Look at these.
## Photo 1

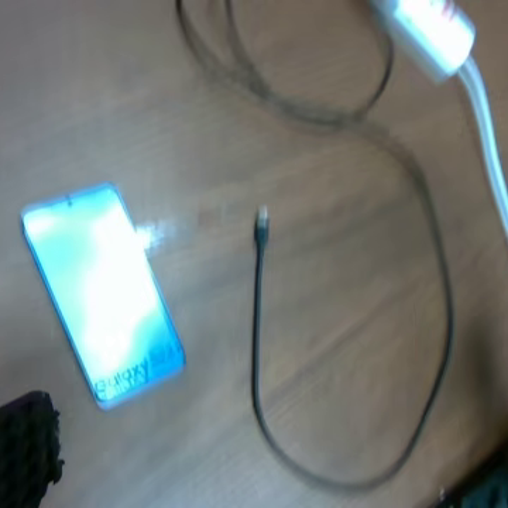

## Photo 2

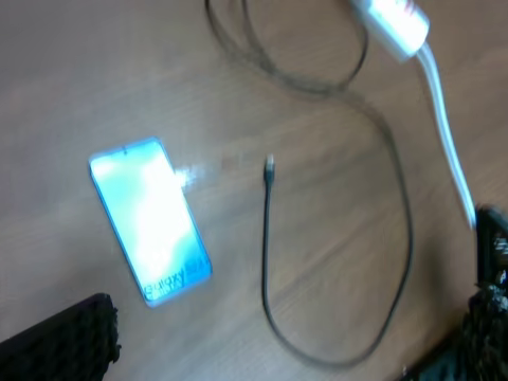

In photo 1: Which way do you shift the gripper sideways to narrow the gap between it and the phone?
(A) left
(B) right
(A)
